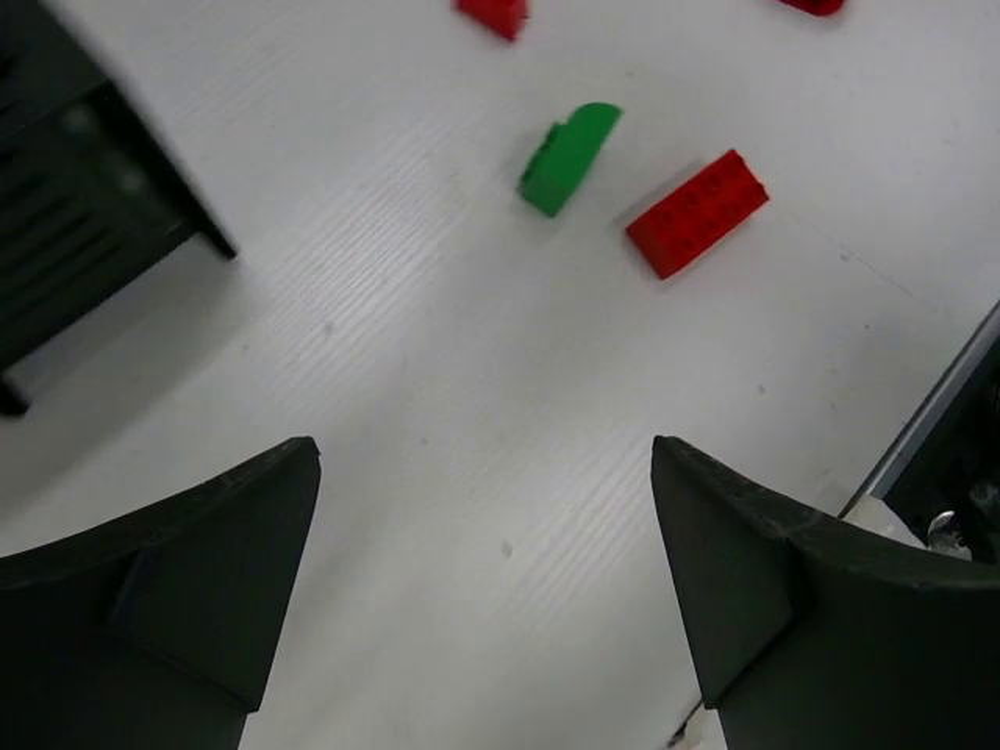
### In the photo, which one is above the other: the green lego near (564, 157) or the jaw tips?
the green lego near (564, 157)

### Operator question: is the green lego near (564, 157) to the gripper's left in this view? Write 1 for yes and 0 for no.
0

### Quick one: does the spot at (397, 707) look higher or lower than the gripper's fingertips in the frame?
lower

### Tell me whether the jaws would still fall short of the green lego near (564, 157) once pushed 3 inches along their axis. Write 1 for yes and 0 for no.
1

